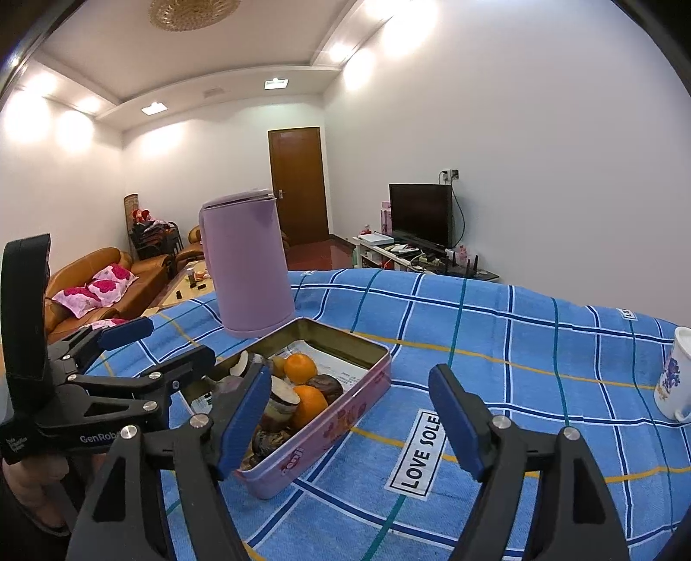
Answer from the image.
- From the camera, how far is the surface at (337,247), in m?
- 4.026 m.
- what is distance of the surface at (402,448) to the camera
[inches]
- 8.3 in.
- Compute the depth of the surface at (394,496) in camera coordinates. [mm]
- 166 mm.
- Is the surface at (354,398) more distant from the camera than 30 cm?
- No.
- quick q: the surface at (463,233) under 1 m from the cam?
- No.
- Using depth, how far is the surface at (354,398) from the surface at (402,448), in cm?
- 6.6 cm.
